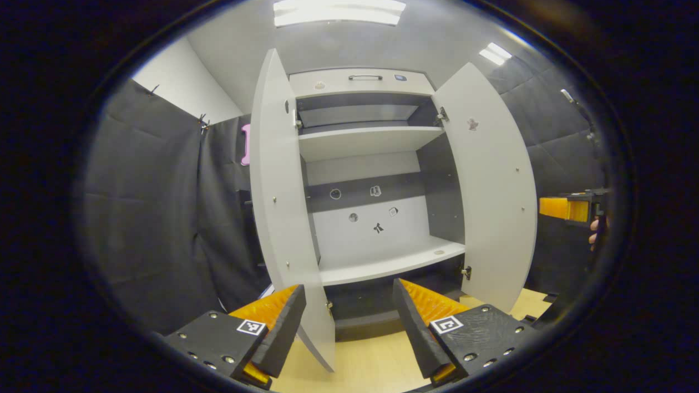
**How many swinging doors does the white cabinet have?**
Two doors

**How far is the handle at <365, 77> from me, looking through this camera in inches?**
around 18.2 inches

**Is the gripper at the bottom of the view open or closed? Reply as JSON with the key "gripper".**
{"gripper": "open"}

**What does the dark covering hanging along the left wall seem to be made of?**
It seems to be made of black fabric.

